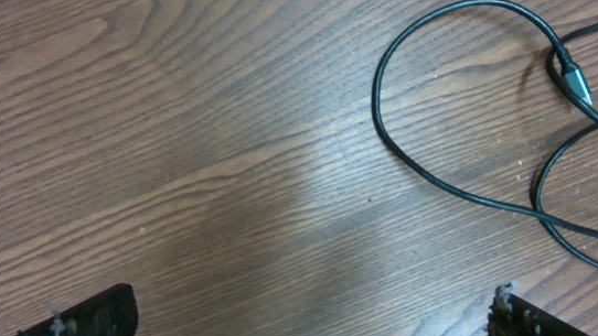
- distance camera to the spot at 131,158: 25 centimeters
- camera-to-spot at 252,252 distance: 25 centimeters
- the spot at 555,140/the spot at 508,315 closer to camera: The spot at 508,315
